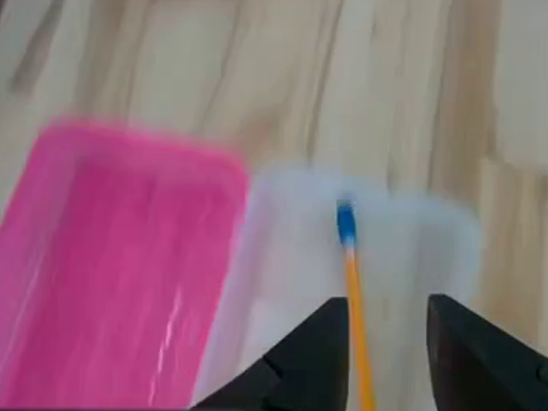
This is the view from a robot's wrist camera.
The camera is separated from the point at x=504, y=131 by 311 millimeters.
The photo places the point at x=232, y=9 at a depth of 365 millimeters.
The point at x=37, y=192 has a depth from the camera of 324 millimeters.
